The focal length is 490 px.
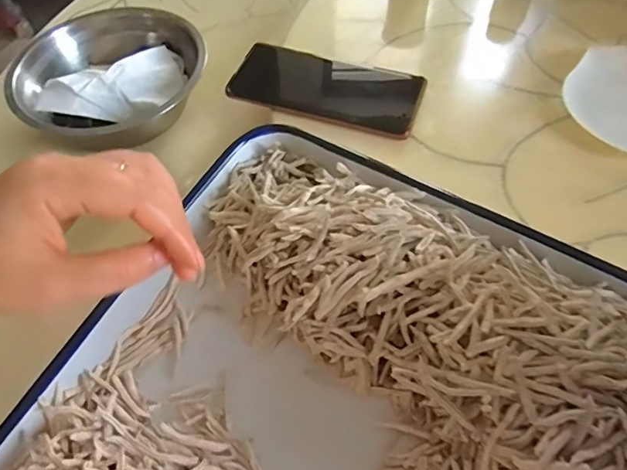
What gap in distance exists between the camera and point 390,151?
15.16 inches

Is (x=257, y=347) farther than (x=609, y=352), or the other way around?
(x=257, y=347)

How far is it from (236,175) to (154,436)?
17.6cm

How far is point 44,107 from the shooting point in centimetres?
40.4

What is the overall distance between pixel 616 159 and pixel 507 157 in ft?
0.263

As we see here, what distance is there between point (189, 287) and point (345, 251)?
116 mm

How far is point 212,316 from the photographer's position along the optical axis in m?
0.318

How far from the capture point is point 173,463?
26.5 centimetres

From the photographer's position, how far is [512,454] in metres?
0.238

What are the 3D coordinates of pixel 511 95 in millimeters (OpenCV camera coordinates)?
(165, -118, 414)

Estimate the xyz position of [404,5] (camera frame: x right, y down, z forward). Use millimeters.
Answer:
(91, -233, 491)

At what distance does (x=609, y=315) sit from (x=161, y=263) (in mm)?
226

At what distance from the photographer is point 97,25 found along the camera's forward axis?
470 mm

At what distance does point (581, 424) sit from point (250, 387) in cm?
17.4

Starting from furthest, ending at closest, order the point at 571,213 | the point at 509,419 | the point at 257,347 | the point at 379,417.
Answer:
the point at 571,213 → the point at 257,347 → the point at 379,417 → the point at 509,419

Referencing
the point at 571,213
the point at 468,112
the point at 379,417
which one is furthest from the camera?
the point at 468,112

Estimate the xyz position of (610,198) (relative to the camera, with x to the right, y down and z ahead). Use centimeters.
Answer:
(21.2, -2.7, 35.8)

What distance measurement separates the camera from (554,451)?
228 mm

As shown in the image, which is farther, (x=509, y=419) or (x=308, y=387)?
(x=308, y=387)

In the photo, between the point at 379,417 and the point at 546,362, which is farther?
the point at 379,417

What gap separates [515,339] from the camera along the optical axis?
24.7 centimetres

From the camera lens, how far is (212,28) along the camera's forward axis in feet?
1.775

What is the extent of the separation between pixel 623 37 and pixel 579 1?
0.206ft
